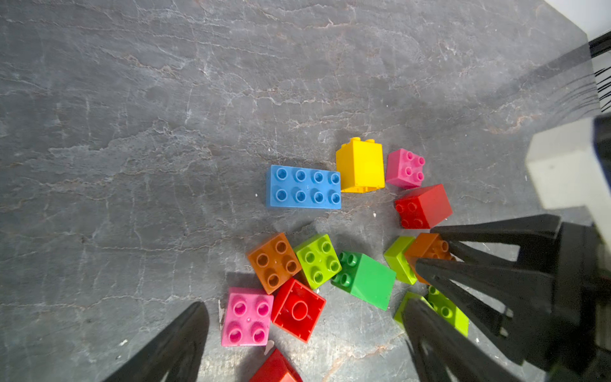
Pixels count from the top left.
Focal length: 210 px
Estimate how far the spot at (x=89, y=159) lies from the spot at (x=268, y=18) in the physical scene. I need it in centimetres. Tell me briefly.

The distance of the spot at (x=268, y=18) from the spot at (x=89, y=159) is about 18.8 centimetres.

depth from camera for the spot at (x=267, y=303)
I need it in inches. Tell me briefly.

The spot at (x=267, y=303) lies at roughly 6.0 inches from the camera.

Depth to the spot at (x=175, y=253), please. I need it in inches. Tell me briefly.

The z-distance from the camera to the spot at (x=175, y=253) is 6.1 inches.

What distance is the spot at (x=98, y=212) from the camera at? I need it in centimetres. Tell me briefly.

The z-distance from the camera to the spot at (x=98, y=212) is 14.3 centimetres.

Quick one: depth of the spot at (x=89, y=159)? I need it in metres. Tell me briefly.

The depth of the spot at (x=89, y=159) is 0.146 metres.

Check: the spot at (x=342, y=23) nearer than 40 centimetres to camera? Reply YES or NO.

YES

